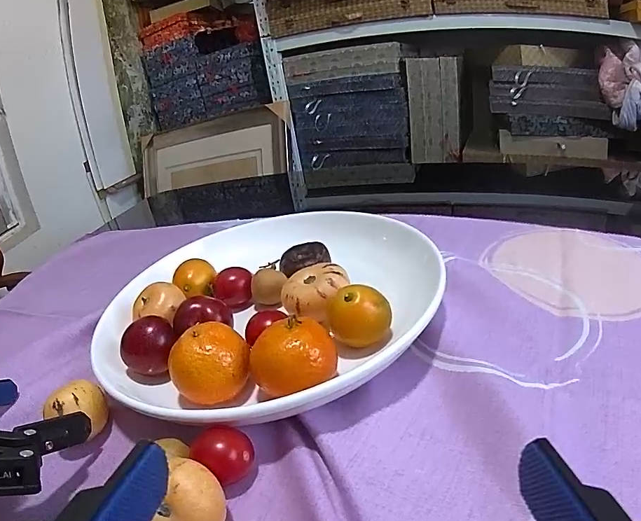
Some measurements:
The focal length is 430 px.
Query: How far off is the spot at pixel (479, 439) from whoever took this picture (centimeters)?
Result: 18.5 cm
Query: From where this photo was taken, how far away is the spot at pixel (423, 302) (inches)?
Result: 10.1 in
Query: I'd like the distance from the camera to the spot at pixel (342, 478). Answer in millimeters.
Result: 176 mm
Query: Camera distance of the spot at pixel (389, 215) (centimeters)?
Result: 47.3 cm
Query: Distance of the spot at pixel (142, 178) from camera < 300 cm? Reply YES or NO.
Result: YES
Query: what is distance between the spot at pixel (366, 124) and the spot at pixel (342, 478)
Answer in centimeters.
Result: 134.1 cm
